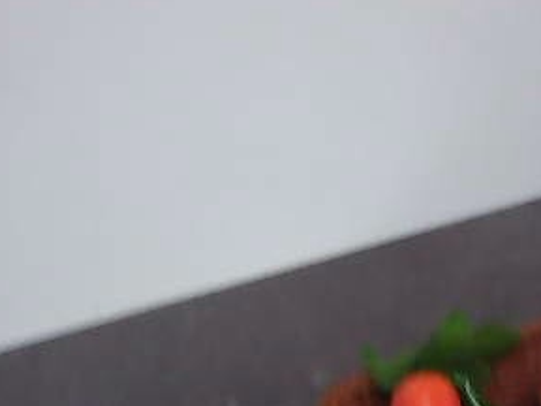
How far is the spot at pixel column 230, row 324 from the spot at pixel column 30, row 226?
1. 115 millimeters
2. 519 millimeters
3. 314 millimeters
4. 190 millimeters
4. 190 millimeters
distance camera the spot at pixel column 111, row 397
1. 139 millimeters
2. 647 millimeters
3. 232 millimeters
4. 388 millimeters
2. 647 millimeters
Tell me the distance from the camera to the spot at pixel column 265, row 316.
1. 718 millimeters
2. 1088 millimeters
1. 718 millimeters
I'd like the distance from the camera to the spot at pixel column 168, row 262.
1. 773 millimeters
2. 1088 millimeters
1. 773 millimeters
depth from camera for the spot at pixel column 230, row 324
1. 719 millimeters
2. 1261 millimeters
1. 719 millimeters
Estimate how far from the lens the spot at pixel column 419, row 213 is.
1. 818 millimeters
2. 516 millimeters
1. 818 millimeters
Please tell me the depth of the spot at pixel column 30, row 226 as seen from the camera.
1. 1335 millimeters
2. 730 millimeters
2. 730 millimeters
